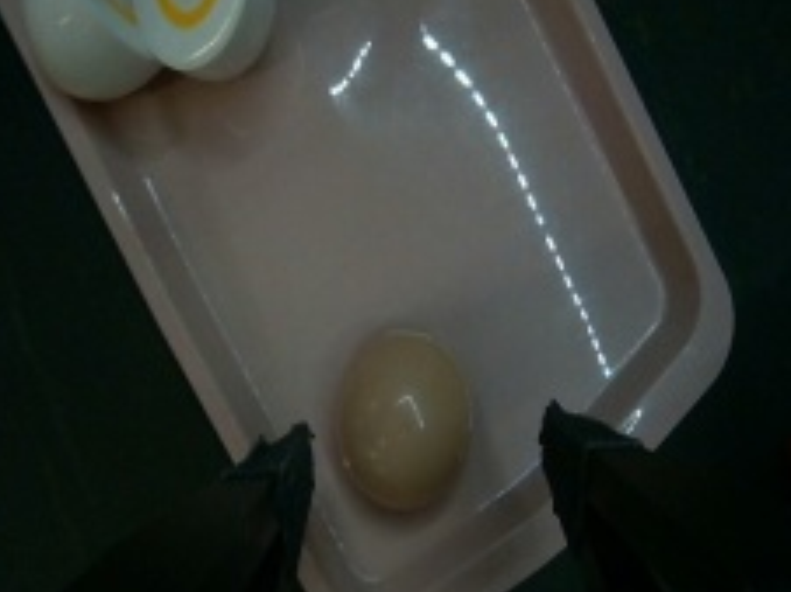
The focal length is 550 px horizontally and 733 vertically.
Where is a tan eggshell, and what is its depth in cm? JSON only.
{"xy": [400, 415], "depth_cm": 16.1}
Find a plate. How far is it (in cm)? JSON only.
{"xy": [372, 176], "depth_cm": 18.3}
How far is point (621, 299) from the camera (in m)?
0.18
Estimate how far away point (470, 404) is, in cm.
18.4
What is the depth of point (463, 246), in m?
0.18
